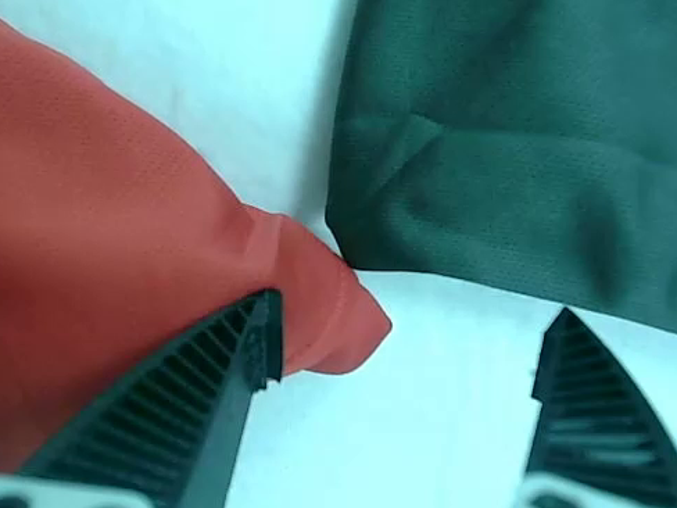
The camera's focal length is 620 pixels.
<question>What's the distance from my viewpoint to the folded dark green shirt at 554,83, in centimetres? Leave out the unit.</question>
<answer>14.4</answer>
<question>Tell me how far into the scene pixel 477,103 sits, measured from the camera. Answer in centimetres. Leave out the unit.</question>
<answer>14.6</answer>
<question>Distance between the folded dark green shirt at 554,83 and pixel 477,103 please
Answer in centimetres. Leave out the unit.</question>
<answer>1.8</answer>
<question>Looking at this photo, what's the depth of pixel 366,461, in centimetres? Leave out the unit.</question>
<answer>18.7</answer>
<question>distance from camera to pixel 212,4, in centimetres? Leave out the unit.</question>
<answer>15.9</answer>
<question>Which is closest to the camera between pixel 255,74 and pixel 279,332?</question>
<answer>pixel 279,332</answer>
